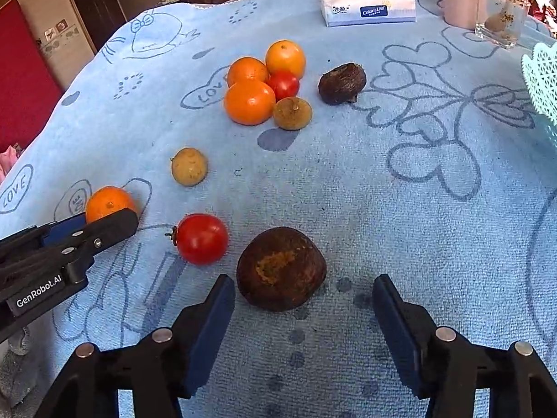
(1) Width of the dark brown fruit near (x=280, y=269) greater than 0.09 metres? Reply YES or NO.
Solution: NO
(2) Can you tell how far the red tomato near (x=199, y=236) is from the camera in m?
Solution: That's 0.137 metres.
